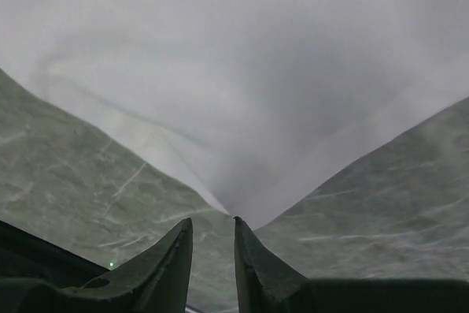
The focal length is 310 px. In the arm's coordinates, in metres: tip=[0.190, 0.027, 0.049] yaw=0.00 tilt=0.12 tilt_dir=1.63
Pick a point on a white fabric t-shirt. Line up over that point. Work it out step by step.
White fabric t-shirt: at (249, 98)
Spot straight below the gripper: (215, 169)
Gap right in the picture ~ 0.018 m
Gap up in the picture ~ 0.045 m
Picture right, in the arm's axes = (cos(yaw), sin(yaw)) = (cos(0.00), sin(0.00)) = (1.000, 0.000)
Picture up, in the arm's axes = (-sin(yaw), cos(yaw)) = (0.000, 1.000)
Move = gap right * picture right + gap up * picture up = 0.018 * (1.000, 0.000) + 0.045 * (0.000, 1.000) = (0.018, 0.045) m
New position = tip + move = (0.190, 0.027) + (0.018, 0.045) = (0.208, 0.072) m
Length of the move = sqrt(0.018**2 + 0.045**2) = 0.048 m
Lined up to begin with (within 0.02 m)? 0.048 >= 0.02, so no
